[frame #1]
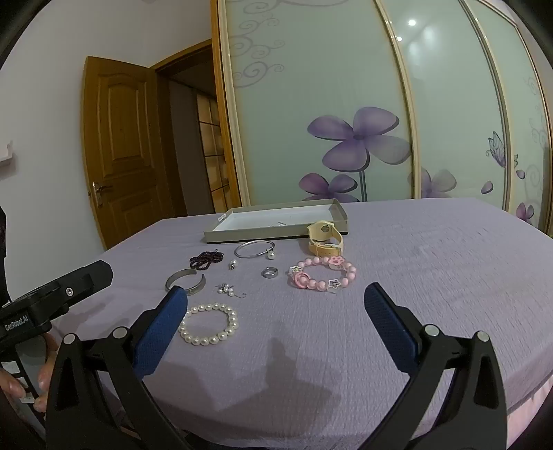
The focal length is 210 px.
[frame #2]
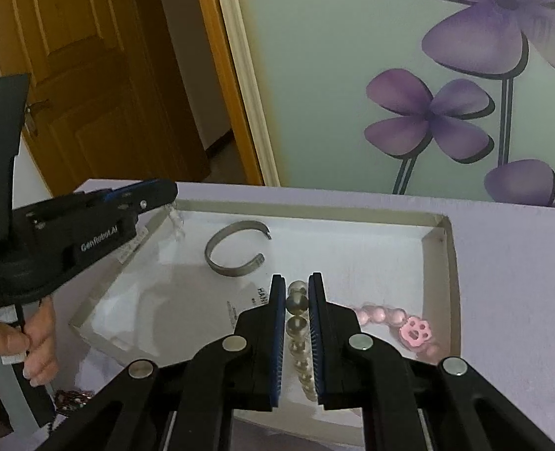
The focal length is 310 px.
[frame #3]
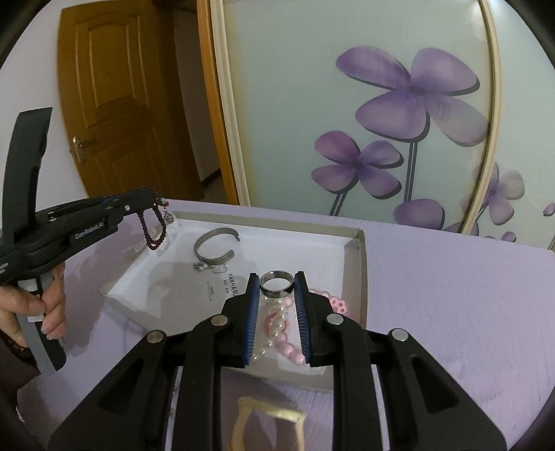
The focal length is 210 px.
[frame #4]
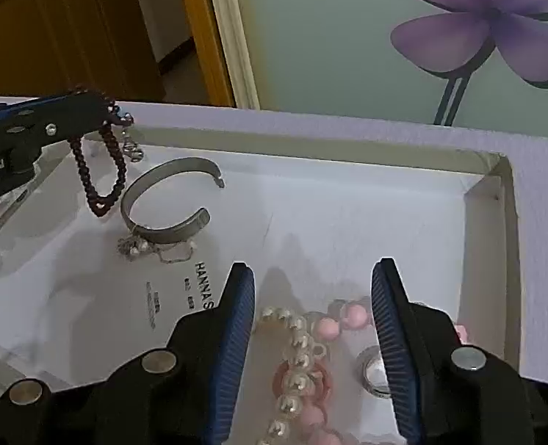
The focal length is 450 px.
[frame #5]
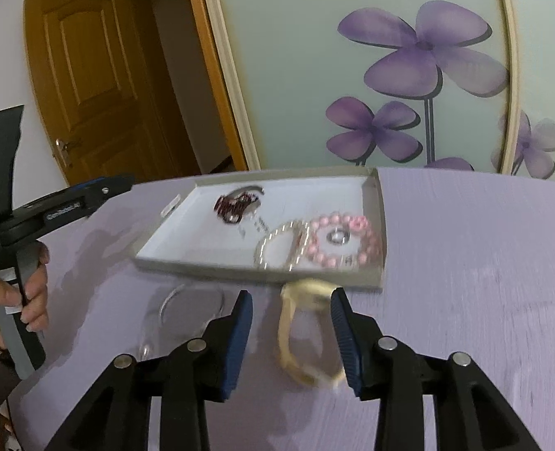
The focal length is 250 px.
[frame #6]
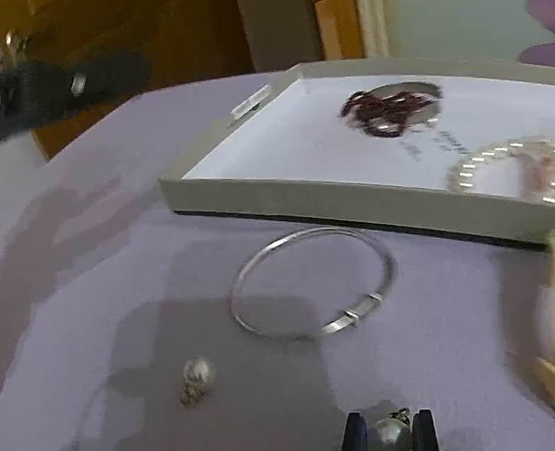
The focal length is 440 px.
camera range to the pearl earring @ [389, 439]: 10.7 centimetres
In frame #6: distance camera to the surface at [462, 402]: 12.4 centimetres
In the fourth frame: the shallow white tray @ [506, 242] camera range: 18.7 centimetres
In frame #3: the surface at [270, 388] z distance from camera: 14.0 centimetres
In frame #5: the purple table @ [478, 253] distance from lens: 19.7 centimetres
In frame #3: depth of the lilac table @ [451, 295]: 17.9 centimetres
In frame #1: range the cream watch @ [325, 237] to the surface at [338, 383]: 27.1 centimetres
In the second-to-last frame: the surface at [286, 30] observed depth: 53.5 centimetres
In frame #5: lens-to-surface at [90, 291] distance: 28.5 centimetres
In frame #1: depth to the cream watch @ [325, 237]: 37.4 centimetres
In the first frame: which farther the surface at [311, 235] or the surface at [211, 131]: the surface at [211, 131]
